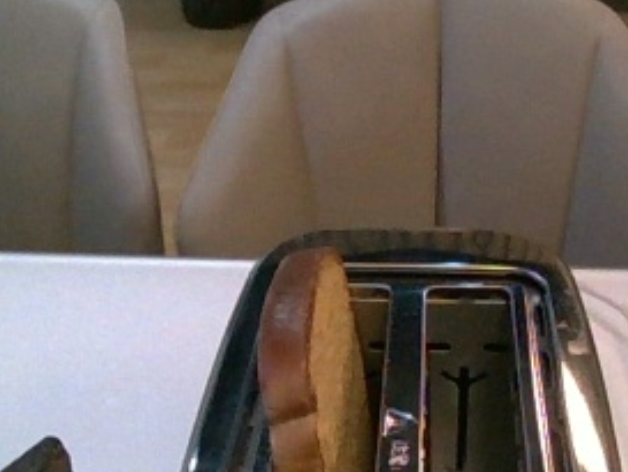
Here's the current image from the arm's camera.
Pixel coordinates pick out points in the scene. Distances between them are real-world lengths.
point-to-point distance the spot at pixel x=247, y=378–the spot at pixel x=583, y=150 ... 0.61 m
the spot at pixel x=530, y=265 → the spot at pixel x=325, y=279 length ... 0.11 m
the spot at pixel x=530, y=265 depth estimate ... 0.41 m
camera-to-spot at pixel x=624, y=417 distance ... 0.59 m
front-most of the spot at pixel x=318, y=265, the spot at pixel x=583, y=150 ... The spot at pixel x=318, y=265
